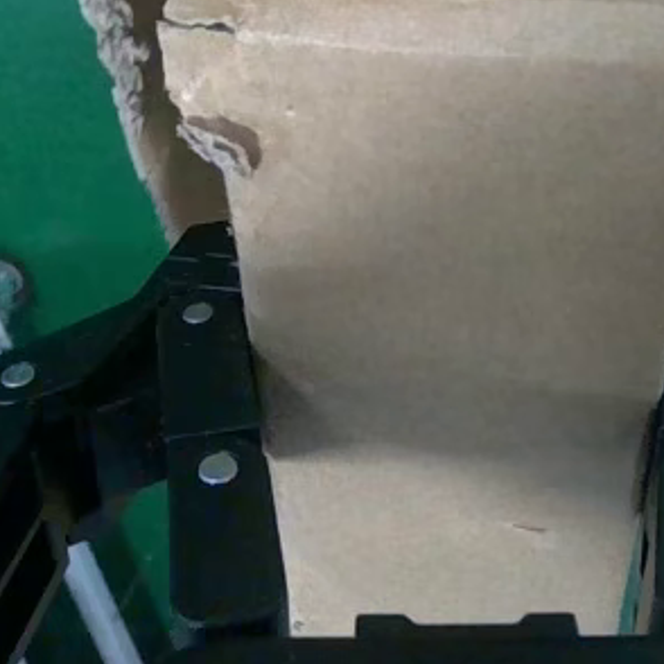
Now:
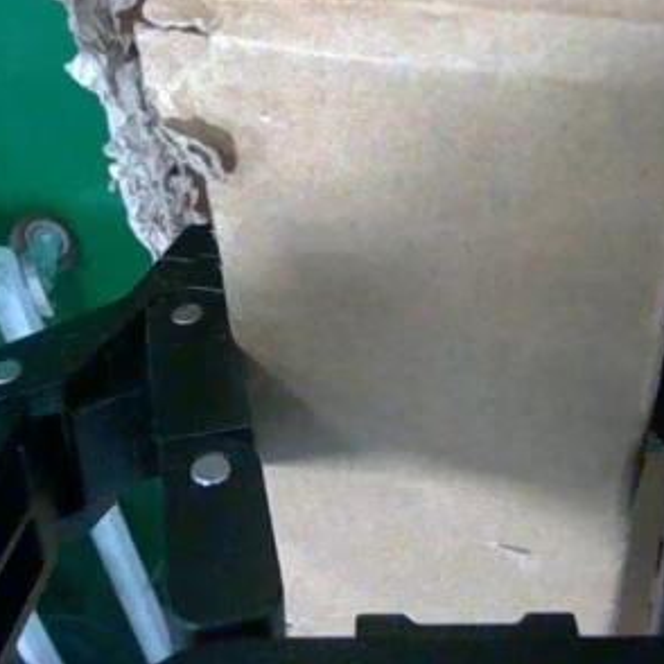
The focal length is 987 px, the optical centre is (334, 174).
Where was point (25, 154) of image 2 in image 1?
out of view
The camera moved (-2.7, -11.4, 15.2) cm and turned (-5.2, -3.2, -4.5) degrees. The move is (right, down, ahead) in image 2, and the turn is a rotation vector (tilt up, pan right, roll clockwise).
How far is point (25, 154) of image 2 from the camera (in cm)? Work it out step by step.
Same point in image 1: out of view, so can't triangulate
Estimated depth ≈ 151.3 cm
